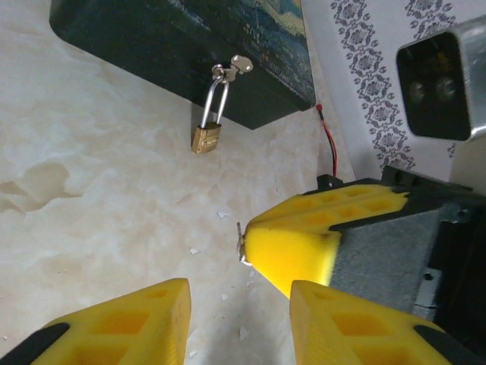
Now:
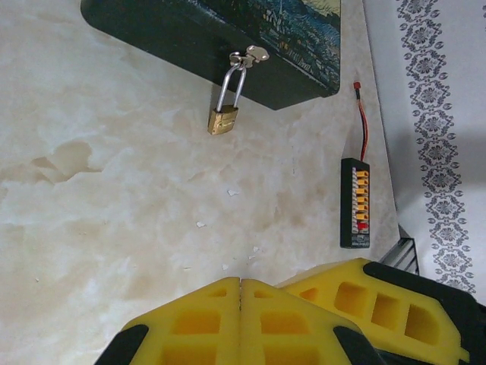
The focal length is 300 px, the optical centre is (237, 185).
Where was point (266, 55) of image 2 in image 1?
[250, 66]
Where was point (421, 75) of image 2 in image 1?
[372, 97]
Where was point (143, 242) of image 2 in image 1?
[134, 277]
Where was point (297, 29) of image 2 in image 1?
[273, 43]
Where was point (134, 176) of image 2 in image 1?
[119, 200]
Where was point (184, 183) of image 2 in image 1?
[172, 206]
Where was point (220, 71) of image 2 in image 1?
[201, 87]
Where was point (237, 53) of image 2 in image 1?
[219, 66]
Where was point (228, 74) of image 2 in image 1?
[212, 88]
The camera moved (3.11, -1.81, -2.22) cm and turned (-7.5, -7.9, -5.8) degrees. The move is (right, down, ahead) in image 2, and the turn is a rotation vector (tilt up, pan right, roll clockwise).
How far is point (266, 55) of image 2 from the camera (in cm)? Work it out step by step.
Match in image 1: (250, 66)
Lens distortion: small
With the camera's turn undone = (250, 66) rotated by (7.5, 7.9, 5.8) degrees = (309, 19)
Disparity in x = 309 - 266 = 43 px
Pixels from centre = 309 - 237 = 72 px
Depth = (focal length * move right - pixels from centre * move ahead) / disparity = (300 * 3.11 - 72 * (-2.22)) / 43 = (933 - (-159.84)) / 43 = 1092.84 / 43 = 25.4 cm
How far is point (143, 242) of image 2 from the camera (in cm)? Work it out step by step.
Match in image 1: (134, 277)
Lens distortion: small
With the camera's turn undone = (134, 277) rotated by (7.5, 7.9, 5.8) degrees = (174, 225)
Disparity in x = 174 - 143 = 31 px
Pixels from centre = 174 - 237 = -63 px
Depth = (focal length * move right - pixels from centre * move ahead) / disparity = (300 * 3.11 - (-63) * (-2.22)) / 31 = (933 - 139.86) / 31 = 793.14 / 31 = 25.6 cm
